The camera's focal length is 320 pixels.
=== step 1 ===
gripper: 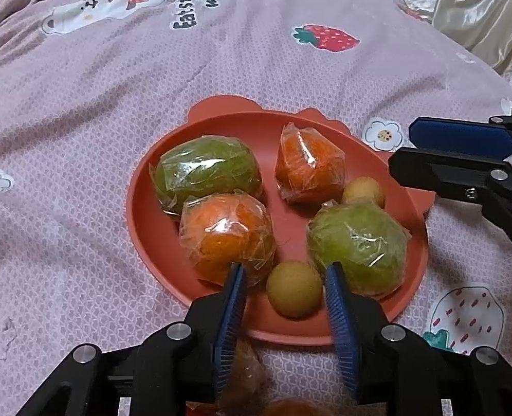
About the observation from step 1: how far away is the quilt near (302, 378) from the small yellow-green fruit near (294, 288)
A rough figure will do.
roughly 4 centimetres
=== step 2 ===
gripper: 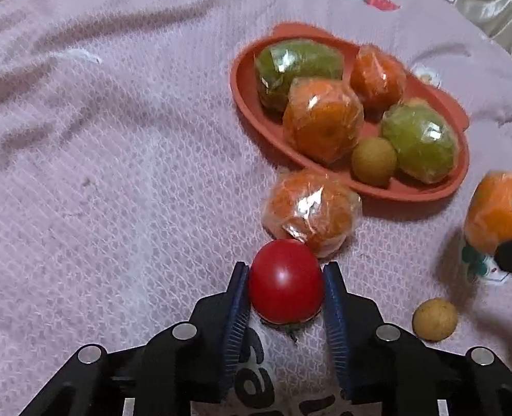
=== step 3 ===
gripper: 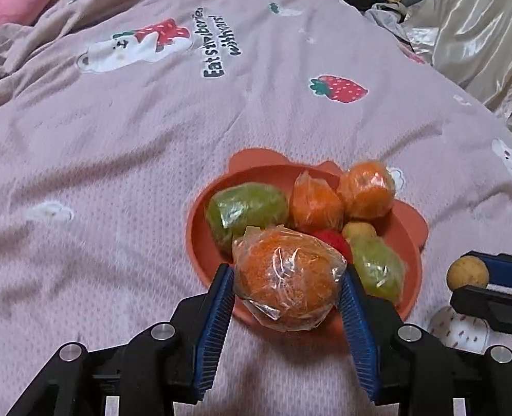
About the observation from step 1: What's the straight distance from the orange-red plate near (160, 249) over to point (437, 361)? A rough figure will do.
roughly 12 centimetres
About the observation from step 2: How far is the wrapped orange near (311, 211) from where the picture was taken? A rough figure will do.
roughly 13 centimetres
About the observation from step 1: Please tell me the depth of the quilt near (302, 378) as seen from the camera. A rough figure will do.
roughly 13 centimetres
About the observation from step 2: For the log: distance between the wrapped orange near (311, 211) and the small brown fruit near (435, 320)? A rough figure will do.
roughly 8 centimetres
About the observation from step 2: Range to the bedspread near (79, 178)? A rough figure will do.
roughly 13 centimetres
